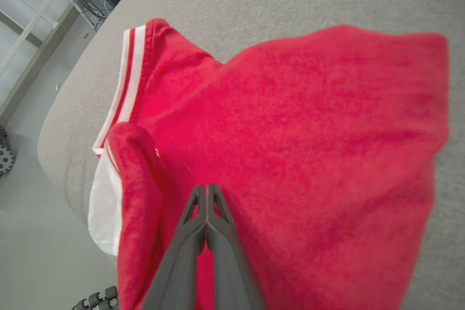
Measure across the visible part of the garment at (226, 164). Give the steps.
Actual size ≈ 14.9 cm
Opposite edges: (108, 163), (434, 166)
Apparent size = √((434 - 108)² + (166 - 163)²) = 326 px
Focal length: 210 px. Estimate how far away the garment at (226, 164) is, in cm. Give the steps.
Distance from the camera = focal length · actual size / apparent size = 210 · 14.9 / 326 = 9.6 cm
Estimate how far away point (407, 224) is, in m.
0.08
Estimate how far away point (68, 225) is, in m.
0.99
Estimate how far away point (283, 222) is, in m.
0.10
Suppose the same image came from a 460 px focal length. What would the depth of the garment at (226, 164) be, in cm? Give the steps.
Distance from the camera = focal length · actual size / apparent size = 460 · 14.9 / 326 = 21.0 cm
